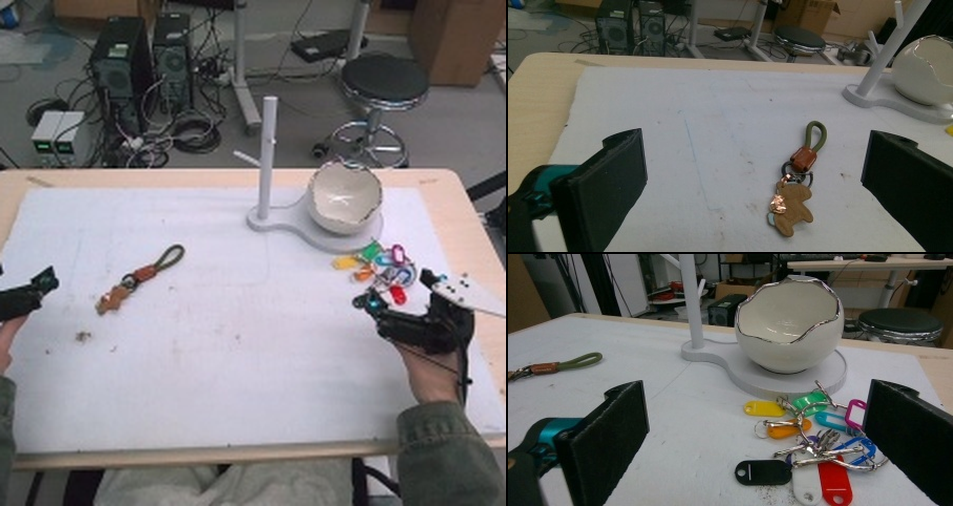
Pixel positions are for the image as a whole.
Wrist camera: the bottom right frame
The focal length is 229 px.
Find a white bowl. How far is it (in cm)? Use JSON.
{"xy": [789, 326], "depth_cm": 33.2}
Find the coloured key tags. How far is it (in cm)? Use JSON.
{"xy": [807, 480], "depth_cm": 18.2}
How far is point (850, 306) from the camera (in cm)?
217.9
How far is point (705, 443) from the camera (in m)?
0.23
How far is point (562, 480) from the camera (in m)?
0.20
